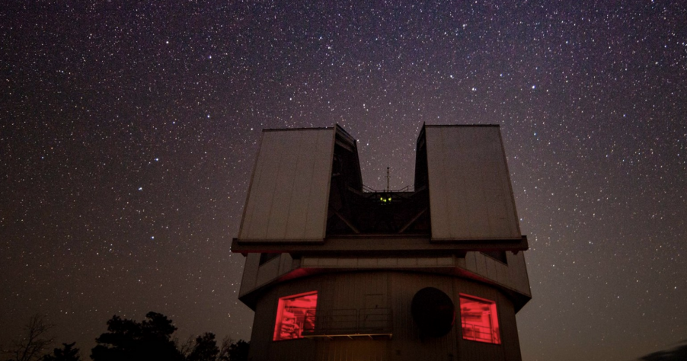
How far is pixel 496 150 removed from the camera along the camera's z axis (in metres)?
17.7

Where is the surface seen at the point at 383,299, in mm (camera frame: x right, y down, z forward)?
(1881, 5558, 17980)

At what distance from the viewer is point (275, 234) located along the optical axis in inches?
656

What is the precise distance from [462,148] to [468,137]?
68 centimetres

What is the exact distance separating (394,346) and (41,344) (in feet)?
97.3

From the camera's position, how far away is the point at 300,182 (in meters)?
17.7

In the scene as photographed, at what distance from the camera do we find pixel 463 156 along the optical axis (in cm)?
1779

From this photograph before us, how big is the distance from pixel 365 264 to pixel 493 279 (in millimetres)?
7238

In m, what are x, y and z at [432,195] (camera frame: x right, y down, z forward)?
(3.94, 0.67, 16.84)

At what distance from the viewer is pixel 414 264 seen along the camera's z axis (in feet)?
59.8

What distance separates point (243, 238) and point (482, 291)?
1234 centimetres

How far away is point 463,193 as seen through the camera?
16.7m

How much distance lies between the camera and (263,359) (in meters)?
20.0

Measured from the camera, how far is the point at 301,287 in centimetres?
2014

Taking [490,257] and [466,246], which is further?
[490,257]

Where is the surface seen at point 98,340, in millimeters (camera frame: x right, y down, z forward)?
(-19179, 12675, 33028)

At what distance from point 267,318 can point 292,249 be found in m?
6.74

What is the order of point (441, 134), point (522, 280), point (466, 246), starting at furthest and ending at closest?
1. point (522, 280)
2. point (441, 134)
3. point (466, 246)

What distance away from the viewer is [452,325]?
17583 mm

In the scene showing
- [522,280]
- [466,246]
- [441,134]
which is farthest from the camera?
[522,280]

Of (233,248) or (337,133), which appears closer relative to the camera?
(233,248)

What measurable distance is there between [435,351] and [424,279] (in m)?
3.23
